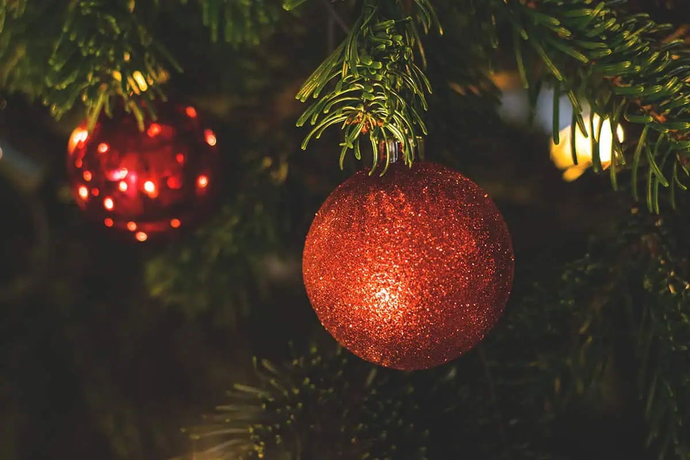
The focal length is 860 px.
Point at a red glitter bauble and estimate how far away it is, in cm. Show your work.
Pixel: (407, 266)
Endpoints: (304, 279), (511, 252)
Size in the image = √((511 − 304)² + (279 − 252)²) = 209 px
Physical size ≈ 6.0 cm
Depth = focal length × physical size / size in the image = 860 × 6.0 / 209 = 24.7 cm
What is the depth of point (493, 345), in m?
0.328
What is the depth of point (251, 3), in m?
0.289
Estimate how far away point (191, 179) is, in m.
0.319
